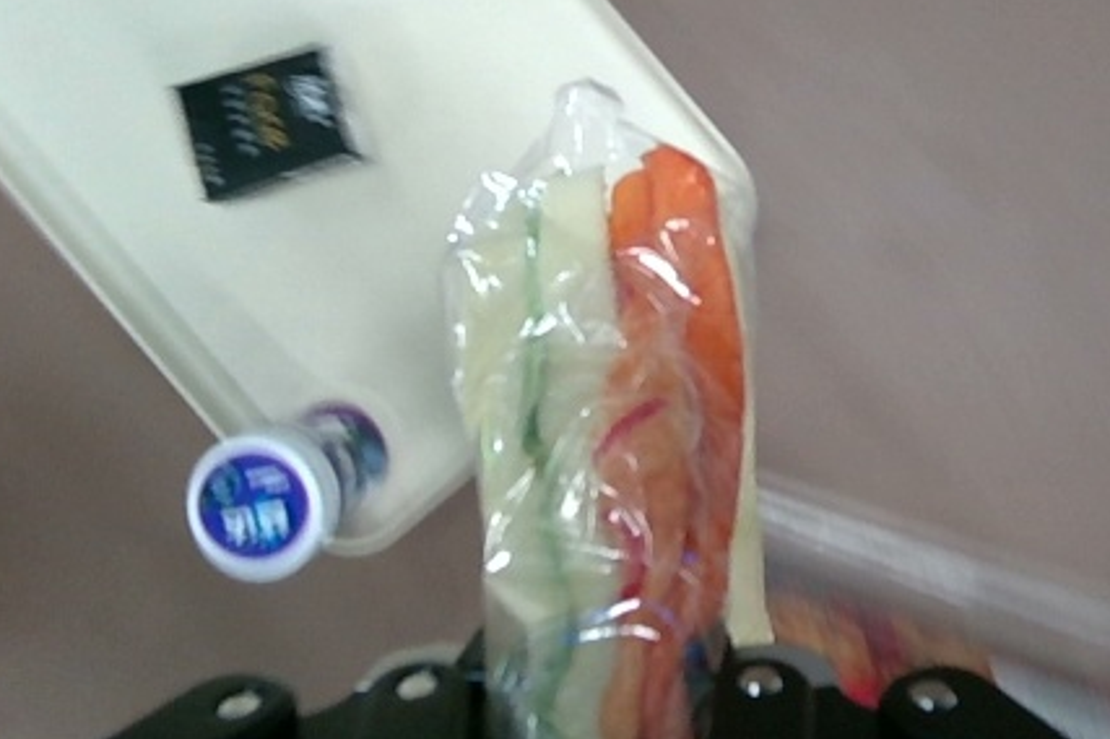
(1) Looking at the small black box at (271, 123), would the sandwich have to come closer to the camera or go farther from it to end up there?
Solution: farther
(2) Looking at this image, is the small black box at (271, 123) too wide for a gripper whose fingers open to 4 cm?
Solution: yep
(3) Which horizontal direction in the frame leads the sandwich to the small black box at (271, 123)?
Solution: left
